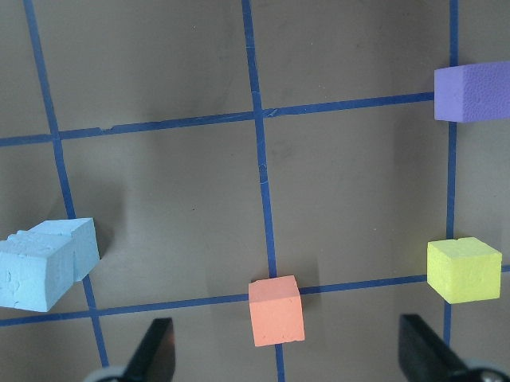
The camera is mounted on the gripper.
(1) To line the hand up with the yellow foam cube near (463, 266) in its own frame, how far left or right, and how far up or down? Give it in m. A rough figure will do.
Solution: Right: 0.23 m; down: 0.06 m
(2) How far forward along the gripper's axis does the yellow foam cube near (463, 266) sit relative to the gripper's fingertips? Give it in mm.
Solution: 267 mm
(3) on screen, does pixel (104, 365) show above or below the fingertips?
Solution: Below
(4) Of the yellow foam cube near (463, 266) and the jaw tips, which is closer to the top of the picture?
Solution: The yellow foam cube near (463, 266)
